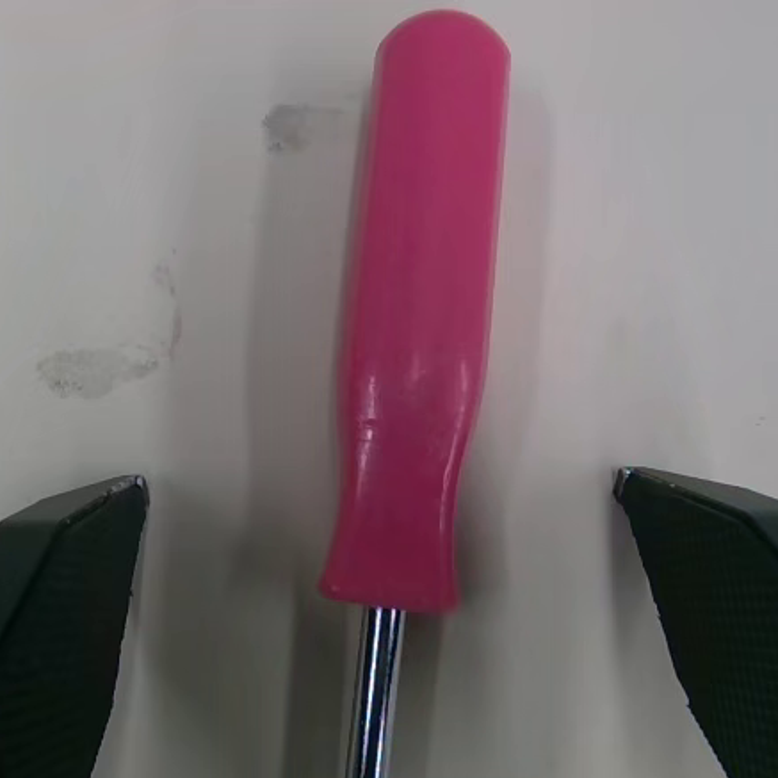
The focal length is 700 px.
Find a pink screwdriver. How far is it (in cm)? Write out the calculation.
Pixel: (417, 303)
Opposite edges: (338, 427), (469, 439)
Apparent size = sqrt((469 - 338)**2 + (439 - 427)**2) = 132 px
Physical size ~ 1.7 cm
Depth = focal length * physical size / apparent size = 700 * 1.7 / 132 = 9.0 cm
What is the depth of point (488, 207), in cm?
9.5
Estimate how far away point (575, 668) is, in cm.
9.6
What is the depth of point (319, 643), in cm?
9.8
